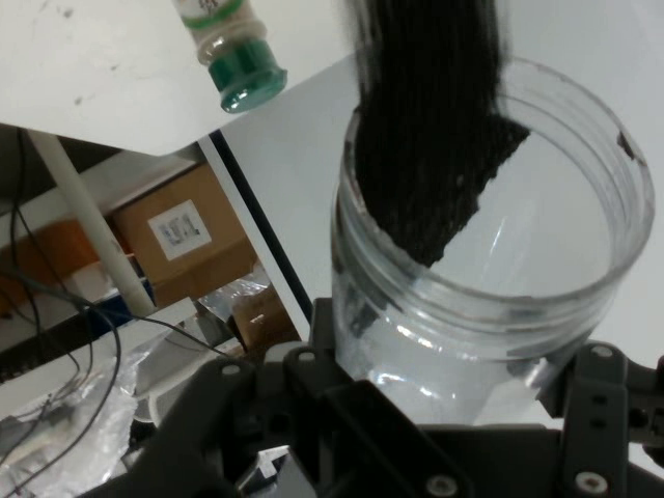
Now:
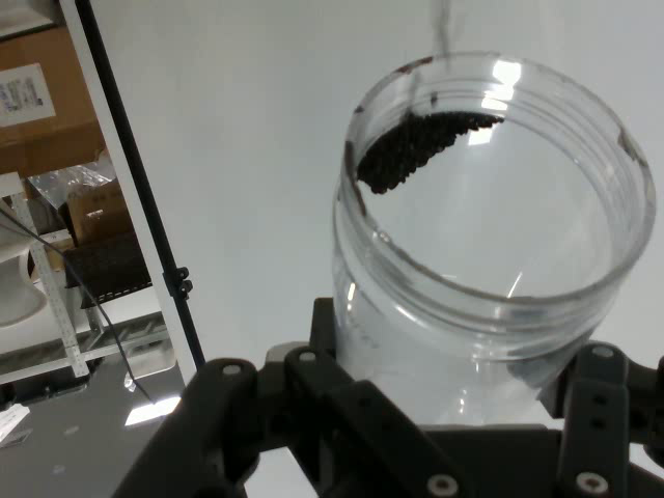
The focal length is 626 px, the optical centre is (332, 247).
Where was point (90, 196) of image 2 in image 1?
[251, 304]
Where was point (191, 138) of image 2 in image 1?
[329, 233]
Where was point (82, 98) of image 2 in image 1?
[230, 220]
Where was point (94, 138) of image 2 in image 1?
[247, 252]
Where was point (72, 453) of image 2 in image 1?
out of view
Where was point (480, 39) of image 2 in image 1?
[588, 73]
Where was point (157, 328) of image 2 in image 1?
hidden
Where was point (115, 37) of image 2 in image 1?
[250, 163]
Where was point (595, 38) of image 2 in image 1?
out of view
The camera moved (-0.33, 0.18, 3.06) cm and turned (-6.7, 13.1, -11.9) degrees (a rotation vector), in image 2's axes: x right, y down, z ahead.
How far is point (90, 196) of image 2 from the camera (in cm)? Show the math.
Match in image 1: (251, 304)
Lens distortion: small
Corrected for the turn = (251, 304) rotated by (6.7, -13.1, 11.9) degrees = (96, 198)
Disparity in x = 96 - 90 = 6 px, too small to triangulate
Depth ≈ 150.8 cm
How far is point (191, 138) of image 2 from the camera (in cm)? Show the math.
Match in image 1: (329, 233)
Lens distortion: small
Corrected for the turn = (329, 233) rotated by (6.7, -13.1, 11.9) degrees = (194, 142)
Disparity in y = 142 - 138 = 4 px, too small to triangulate
Depth ≈ 92.7 cm
